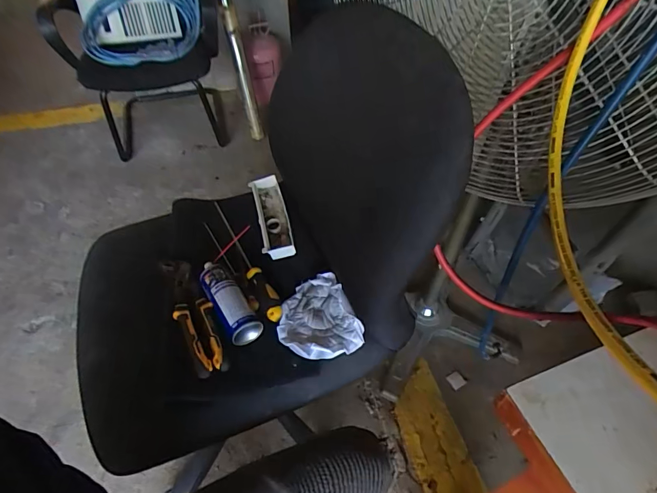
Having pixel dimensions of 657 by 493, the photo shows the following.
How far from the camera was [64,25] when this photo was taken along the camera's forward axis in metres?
1.377

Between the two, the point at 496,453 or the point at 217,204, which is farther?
the point at 496,453

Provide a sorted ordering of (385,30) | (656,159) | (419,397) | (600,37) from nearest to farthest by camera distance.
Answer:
(600,37)
(656,159)
(385,30)
(419,397)

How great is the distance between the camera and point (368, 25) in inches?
21.49

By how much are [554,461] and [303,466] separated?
0.311 m

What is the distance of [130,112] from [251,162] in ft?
2.190

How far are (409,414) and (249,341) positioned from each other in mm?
639

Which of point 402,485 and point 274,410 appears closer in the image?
point 274,410

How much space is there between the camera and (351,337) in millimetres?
657

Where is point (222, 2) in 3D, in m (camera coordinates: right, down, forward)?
(-0.406, -0.936, 1.562)

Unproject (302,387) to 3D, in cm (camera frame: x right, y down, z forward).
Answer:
(-4.0, 21.5, 62.2)

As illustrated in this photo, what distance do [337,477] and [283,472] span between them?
0.072 m

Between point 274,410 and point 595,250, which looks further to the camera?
point 595,250

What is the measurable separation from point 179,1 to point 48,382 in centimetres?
140.8

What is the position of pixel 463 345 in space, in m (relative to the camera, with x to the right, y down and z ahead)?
(0.400, 0.294, 1.206)

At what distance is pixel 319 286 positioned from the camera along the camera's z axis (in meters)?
0.708

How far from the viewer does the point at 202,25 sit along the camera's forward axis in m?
1.658

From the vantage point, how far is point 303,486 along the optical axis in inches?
20.51

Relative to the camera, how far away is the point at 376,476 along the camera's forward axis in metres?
0.562

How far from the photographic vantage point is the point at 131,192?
161.8 centimetres

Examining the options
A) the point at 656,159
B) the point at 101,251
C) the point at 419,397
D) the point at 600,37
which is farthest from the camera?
the point at 419,397

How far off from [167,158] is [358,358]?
1453 mm

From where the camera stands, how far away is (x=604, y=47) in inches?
16.47
